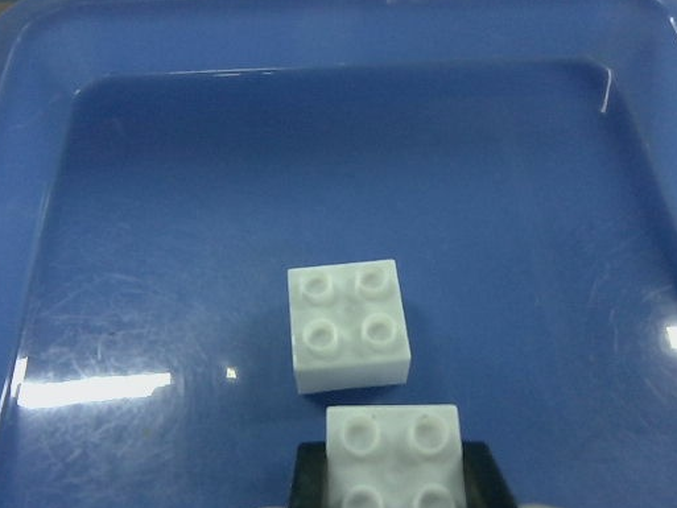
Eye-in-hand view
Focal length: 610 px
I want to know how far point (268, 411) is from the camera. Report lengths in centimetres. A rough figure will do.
18

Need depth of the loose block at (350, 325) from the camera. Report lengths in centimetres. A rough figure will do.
17

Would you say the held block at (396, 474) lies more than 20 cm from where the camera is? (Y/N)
N

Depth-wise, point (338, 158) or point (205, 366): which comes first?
point (205, 366)

